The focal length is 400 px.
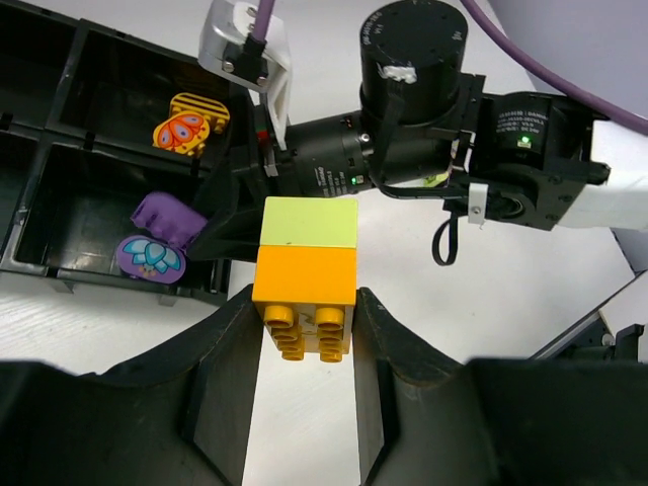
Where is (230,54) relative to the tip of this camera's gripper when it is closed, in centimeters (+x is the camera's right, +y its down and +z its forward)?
(-4.0, -11.6, 5.0)

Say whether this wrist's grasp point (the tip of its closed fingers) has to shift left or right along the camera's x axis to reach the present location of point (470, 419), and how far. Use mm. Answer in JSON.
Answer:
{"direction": "right", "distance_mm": 20}

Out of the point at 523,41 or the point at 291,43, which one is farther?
the point at 523,41

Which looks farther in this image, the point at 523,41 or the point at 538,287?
the point at 523,41

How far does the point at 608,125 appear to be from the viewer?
0.228 metres

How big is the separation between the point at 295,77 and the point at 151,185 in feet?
0.857

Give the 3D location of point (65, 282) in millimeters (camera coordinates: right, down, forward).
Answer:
(-217, 29, 334)

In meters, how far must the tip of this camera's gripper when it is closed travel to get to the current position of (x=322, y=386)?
0.319

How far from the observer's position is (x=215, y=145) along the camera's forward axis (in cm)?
46.0

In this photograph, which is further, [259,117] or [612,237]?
[612,237]

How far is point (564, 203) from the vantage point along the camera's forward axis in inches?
9.18

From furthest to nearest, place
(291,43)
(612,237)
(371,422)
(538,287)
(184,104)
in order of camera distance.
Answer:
(612,237) → (538,287) → (291,43) → (184,104) → (371,422)

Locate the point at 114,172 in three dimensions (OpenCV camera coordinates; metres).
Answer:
(-0.191, -0.071, 0.367)

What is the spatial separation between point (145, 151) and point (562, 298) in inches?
24.21

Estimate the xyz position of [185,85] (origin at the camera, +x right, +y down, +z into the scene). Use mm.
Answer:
(-145, -177, 425)

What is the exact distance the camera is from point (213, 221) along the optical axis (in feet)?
0.944

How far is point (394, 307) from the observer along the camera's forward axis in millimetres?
497

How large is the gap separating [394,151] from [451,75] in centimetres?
6.2

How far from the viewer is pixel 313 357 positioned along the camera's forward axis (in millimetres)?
443

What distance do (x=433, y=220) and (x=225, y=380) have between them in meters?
0.506

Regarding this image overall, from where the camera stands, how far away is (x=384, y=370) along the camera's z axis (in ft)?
0.238

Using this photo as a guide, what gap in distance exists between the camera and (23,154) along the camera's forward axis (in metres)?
0.348

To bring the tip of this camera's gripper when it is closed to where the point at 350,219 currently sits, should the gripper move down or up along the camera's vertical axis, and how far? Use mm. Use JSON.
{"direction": "up", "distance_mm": 27}

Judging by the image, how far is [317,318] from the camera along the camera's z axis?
120 millimetres

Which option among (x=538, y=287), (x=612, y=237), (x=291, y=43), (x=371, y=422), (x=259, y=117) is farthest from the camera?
(x=612, y=237)

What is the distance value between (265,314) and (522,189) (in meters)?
0.188

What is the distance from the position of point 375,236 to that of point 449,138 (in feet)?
0.907
